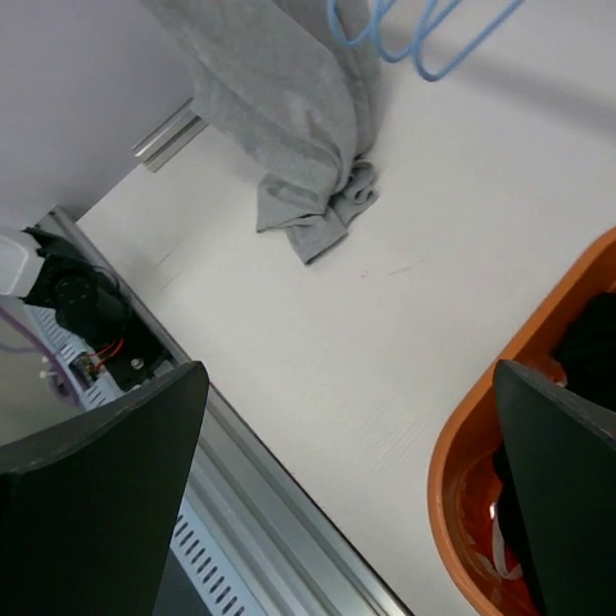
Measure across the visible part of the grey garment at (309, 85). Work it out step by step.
Real size ≈ 21.6 cm
Edge pixels: (224, 131), (375, 51)
Size in the image = √((375 − 224)² + (131 − 51)²) = 171 px
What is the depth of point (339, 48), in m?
0.579
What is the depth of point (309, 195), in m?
0.587
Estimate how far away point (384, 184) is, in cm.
61.5
